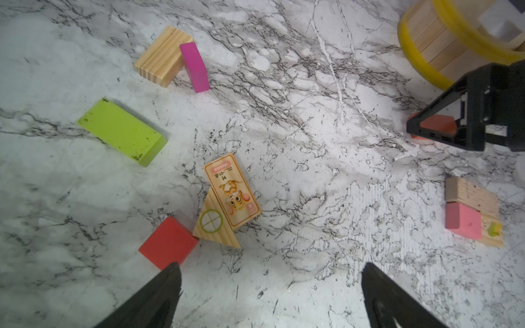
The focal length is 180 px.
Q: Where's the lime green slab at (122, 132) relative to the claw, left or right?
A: left
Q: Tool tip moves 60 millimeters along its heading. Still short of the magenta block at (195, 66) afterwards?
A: yes
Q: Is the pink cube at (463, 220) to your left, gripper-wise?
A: no
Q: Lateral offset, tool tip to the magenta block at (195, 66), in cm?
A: left by 6.8 centimeters
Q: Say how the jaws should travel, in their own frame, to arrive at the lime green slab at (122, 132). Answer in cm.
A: left by 12.5 centimeters, then up by 4.4 centimeters, then forward by 9.3 centimeters
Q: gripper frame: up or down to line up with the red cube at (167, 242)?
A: down
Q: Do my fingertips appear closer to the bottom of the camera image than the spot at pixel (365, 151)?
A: yes
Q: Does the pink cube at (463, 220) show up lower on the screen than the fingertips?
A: no
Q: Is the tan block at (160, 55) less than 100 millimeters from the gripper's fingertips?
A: no
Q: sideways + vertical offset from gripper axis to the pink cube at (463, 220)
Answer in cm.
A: right by 21.8 centimeters, then down by 5.2 centimeters
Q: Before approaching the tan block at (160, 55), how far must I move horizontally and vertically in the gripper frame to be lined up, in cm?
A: left by 10.7 centimeters, then up by 10.0 centimeters
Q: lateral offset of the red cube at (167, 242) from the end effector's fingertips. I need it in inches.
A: left by 3.1 inches
